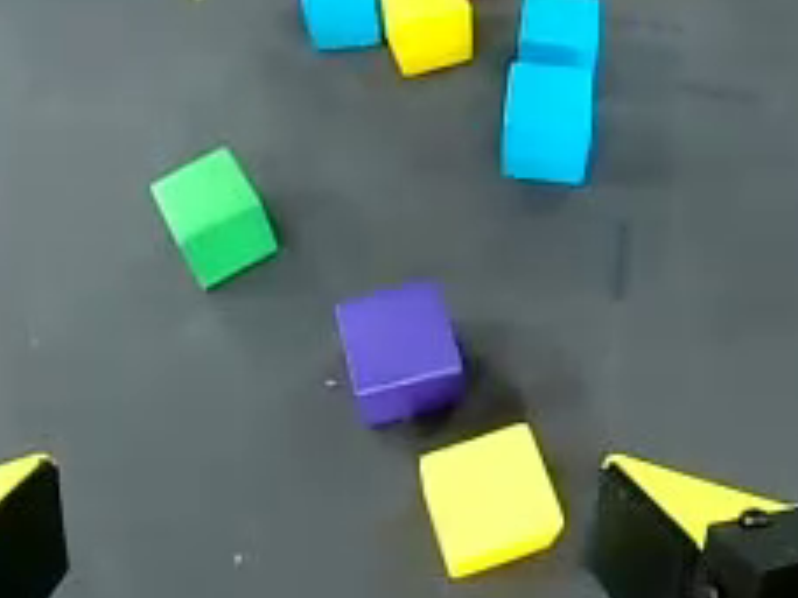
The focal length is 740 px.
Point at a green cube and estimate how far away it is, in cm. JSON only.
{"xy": [218, 218], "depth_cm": 23.4}
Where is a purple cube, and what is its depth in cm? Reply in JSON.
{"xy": [397, 351], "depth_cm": 19.9}
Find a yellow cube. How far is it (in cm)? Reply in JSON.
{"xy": [491, 498], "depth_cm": 17.1}
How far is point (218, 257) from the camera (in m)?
0.245
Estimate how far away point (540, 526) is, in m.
0.165
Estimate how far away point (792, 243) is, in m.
0.232
